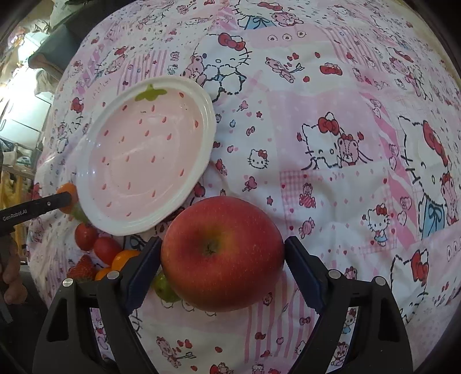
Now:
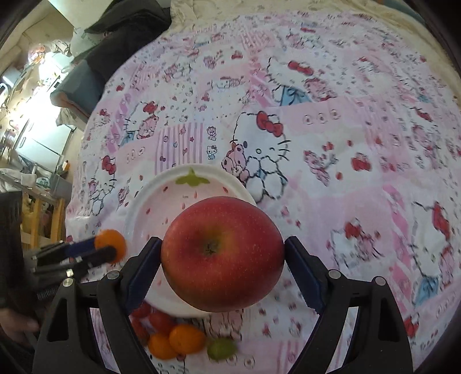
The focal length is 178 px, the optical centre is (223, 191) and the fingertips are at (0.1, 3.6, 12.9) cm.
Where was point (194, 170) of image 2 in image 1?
[152, 84]
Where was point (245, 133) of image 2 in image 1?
[206, 48]
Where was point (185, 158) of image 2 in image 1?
[146, 78]
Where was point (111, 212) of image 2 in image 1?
[74, 147]
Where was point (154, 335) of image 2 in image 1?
[101, 270]
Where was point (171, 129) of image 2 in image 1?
[136, 58]
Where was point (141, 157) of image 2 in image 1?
[106, 87]
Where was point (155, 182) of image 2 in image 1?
[115, 104]
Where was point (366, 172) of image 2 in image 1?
[337, 76]
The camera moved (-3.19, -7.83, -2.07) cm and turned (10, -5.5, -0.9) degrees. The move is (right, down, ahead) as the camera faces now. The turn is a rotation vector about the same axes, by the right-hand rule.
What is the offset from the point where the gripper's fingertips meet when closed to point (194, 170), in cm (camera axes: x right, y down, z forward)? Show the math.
In image 1: (152, 84)
Lens distortion: too large to triangulate
Estimated depth ~ 24.2 cm
Right of the camera = (x - centre x) * depth / focal length = (194 - 223) * 24.2 / 178 = -3.9 cm
Down from the camera = (y - centre y) * depth / focal length = (170 - 191) * 24.2 / 178 = -2.9 cm
From the fingertips = (right, down, depth) - fingertips = (-3.9, -2.9, 24.2) - (0.1, 3.6, 12.9) = (-4.0, -6.5, 11.3) cm
If I closed now, would that point be between the fingertips? no
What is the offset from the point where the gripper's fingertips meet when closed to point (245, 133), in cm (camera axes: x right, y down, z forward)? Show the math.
In image 1: (206, 48)
Lens distortion: too large to triangulate
Estimated depth ~ 23.3 cm
Right of the camera ~ 3.1 cm
Down from the camera ~ -8.0 cm
From the fingertips = (right, down, depth) - fingertips = (3.1, -8.0, 23.3) - (0.1, 3.6, 12.9) = (3.0, -11.6, 10.4) cm
If I closed now, would that point be between the fingertips? no
